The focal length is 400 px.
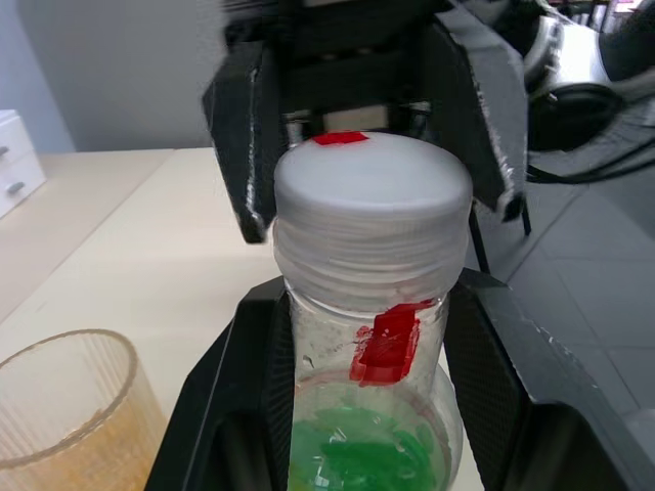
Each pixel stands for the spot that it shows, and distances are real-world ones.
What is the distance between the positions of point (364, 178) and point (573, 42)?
0.23 m

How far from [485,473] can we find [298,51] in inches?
4.16

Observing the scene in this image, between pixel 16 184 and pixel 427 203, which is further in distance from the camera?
pixel 16 184

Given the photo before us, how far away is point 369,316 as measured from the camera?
2.82 inches

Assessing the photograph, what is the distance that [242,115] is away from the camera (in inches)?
3.06

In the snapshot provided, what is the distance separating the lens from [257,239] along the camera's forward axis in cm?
7.1

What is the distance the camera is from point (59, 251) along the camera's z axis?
442 millimetres

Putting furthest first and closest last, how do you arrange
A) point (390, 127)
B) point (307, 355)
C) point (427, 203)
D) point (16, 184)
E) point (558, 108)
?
point (16, 184), point (558, 108), point (390, 127), point (307, 355), point (427, 203)

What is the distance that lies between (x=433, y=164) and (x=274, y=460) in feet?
0.19

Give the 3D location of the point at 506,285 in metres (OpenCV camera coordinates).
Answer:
(0.031, 0.008, 0.071)

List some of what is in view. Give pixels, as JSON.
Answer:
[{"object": "ribbed glass", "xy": [68, 410]}]

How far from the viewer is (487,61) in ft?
0.25

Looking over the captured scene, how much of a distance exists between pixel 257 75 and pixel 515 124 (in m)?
0.05

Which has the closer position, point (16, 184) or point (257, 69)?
point (257, 69)

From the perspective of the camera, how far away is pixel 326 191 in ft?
0.22

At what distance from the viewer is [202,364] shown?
0.214ft

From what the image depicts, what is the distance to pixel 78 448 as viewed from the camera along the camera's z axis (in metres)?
0.16

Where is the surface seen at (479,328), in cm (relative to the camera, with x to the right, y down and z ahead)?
(2.5, 1.4, 6.6)
